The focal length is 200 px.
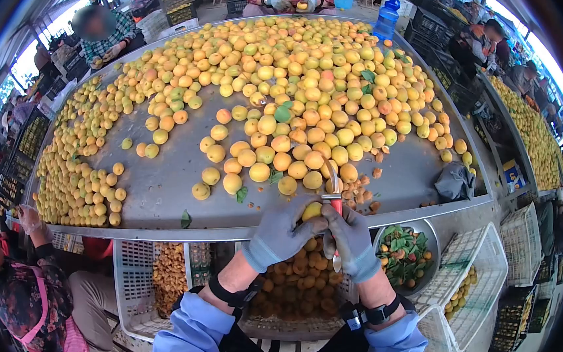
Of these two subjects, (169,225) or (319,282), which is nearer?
(169,225)

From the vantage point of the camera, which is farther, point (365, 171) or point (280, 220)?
point (365, 171)

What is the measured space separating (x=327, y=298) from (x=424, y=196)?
0.45m

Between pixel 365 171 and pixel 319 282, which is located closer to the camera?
pixel 365 171

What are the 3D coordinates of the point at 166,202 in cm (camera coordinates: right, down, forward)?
(-30.1, 6.6, 46.8)

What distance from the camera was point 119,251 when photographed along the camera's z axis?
21.51 inches

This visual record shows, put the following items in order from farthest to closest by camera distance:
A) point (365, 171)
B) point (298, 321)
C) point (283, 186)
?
point (298, 321), point (365, 171), point (283, 186)

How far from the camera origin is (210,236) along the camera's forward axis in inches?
15.24

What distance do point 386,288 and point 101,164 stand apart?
89.2cm

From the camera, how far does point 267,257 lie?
29.7 centimetres

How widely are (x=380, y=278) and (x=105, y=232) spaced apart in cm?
65.6

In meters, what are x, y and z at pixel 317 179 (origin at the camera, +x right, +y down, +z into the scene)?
(0.079, 0.007, 0.447)

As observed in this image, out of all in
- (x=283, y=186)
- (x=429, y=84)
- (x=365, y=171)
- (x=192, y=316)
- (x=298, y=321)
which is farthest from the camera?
(x=429, y=84)

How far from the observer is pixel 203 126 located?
568 millimetres

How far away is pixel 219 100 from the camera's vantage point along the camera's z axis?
601mm

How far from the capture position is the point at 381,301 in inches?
10.11

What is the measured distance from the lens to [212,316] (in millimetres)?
258

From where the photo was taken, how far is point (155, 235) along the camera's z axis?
38.1 centimetres

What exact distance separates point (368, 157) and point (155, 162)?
0.60 metres

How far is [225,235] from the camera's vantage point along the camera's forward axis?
386 millimetres

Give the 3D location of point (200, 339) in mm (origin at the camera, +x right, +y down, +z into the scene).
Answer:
(-131, 263, 230)

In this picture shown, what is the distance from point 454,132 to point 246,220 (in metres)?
0.82

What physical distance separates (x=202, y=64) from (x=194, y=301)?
2.236 feet
